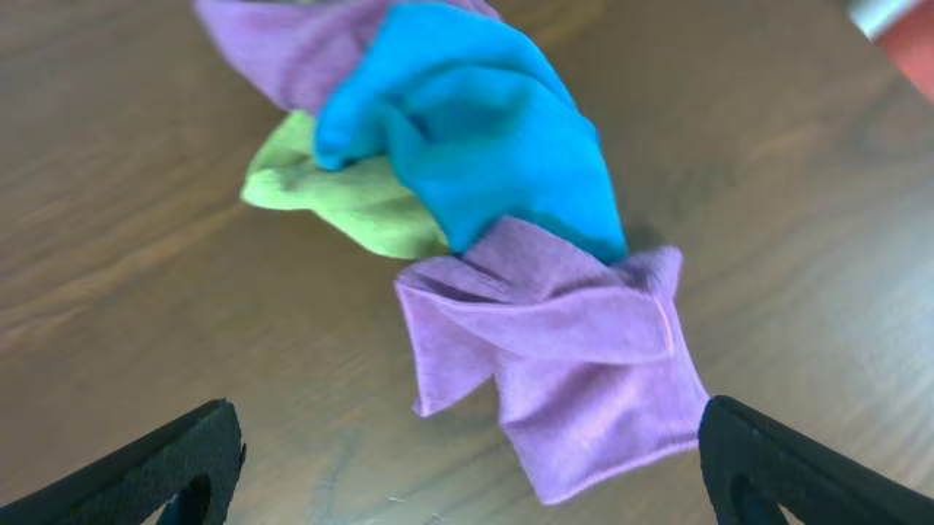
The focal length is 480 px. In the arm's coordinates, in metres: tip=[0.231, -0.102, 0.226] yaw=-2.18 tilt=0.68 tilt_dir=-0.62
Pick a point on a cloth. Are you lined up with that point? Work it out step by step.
Cloth: pixel (546, 321)
Spot straight below the gripper: (459, 399)
Error right in the picture ≈ 0.050 m
Error up in the picture ≈ 0.044 m
Picture right, in the arm's axes = (cos(yaw), sin(yaw)) = (cos(-2.18), sin(-2.18)) = (-0.572, -0.820)
Picture up, in the arm's axes = (-sin(yaw), cos(yaw)) = (0.820, -0.572)
Move = error right * picture right + error up * picture up = 0.050 * (-0.572, -0.820) + 0.044 * (0.820, -0.572) = (0.007, -0.066) m
Target = tip + move = (0.231, -0.102) + (0.007, -0.066) = (0.238, -0.168) m
Distance to move = sqrt(0.007^2 + (-0.066)^2) = 0.066 m
Lined up (within 0.02 m)? 0.066 >= 0.02, so no
